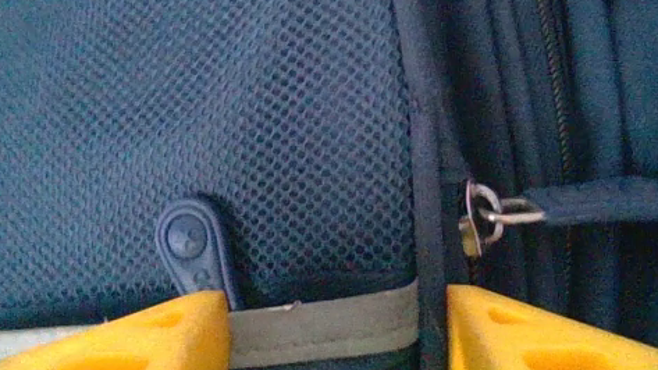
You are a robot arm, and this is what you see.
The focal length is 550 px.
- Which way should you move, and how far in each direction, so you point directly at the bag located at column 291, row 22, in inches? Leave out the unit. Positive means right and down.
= -0.3, -1.7
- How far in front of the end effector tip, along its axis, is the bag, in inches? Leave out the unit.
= 1.1
